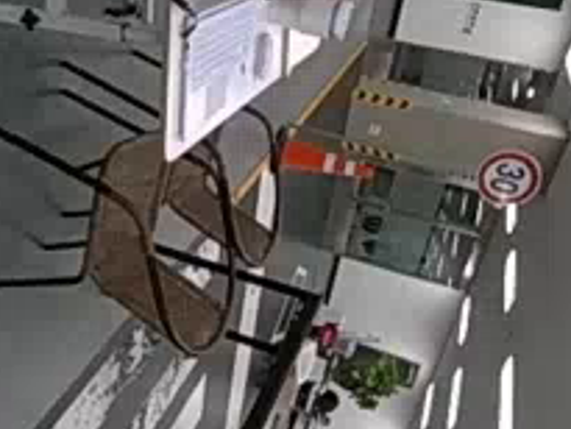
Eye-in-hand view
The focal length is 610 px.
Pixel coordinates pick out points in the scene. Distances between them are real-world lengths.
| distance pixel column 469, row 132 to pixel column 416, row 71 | 242 centimetres |
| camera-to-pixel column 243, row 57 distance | 141 centimetres |
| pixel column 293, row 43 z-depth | 181 centimetres |
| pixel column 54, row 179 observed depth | 202 centimetres |
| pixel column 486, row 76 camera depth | 988 centimetres |
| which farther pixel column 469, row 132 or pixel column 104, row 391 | Pixel column 469, row 132 |
